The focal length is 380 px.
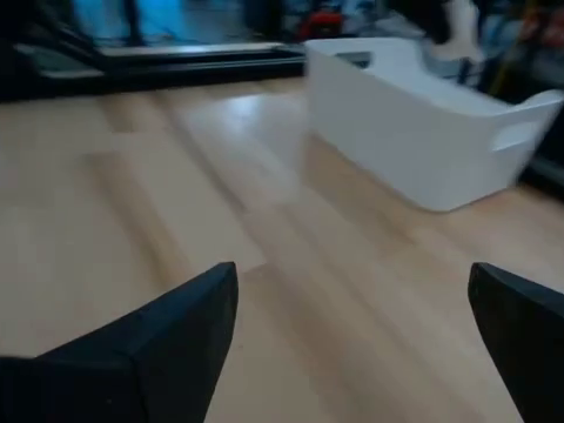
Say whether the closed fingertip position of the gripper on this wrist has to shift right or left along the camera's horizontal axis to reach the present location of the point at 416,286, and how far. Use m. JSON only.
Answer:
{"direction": "right", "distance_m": 0.057}

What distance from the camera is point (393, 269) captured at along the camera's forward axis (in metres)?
0.23

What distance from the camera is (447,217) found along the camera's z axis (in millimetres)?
275

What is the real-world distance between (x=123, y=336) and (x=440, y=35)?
0.25 meters

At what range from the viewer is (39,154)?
0.32 m

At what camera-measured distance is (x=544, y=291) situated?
0.08 m

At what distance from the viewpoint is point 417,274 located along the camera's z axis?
0.22 metres

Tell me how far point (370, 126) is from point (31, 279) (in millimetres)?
242

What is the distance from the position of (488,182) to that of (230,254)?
206 millimetres

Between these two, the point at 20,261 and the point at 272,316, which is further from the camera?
the point at 20,261

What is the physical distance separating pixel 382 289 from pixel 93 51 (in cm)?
39.8

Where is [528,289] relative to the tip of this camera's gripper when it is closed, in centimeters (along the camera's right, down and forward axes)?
(3.3, -0.2, -2.8)

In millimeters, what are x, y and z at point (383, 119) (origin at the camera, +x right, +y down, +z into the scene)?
(78, -70, 283)

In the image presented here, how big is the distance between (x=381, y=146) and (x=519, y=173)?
0.476 feet

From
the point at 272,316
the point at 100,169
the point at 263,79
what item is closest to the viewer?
the point at 272,316

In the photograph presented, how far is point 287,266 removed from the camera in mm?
227

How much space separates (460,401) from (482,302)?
91 mm

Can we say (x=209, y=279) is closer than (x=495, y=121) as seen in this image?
Yes

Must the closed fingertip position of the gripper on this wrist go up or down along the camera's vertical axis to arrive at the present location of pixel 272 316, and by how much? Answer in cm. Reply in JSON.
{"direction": "down", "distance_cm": 3.5}

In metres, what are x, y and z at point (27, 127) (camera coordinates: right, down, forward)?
(-0.223, -0.074, 0.360)

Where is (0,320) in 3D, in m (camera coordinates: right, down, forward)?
(-0.130, 0.051, 0.190)

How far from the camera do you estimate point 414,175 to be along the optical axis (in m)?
0.27

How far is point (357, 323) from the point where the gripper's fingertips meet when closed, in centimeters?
9.5

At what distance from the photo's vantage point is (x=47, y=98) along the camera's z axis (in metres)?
0.41

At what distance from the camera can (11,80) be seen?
39.0 centimetres

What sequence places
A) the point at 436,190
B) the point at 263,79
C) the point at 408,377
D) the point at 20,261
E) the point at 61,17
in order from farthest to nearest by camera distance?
the point at 263,79, the point at 61,17, the point at 436,190, the point at 20,261, the point at 408,377

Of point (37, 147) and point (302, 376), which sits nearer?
point (302, 376)
